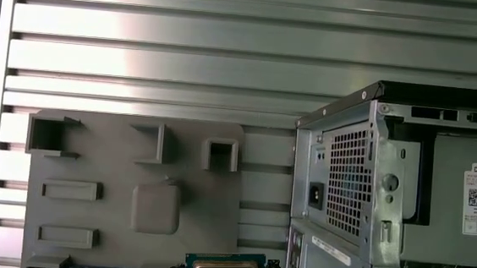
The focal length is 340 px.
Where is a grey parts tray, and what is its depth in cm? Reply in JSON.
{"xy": [152, 207], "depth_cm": 20.4}
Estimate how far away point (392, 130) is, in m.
0.185
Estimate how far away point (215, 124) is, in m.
0.349
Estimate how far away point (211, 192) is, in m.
0.345
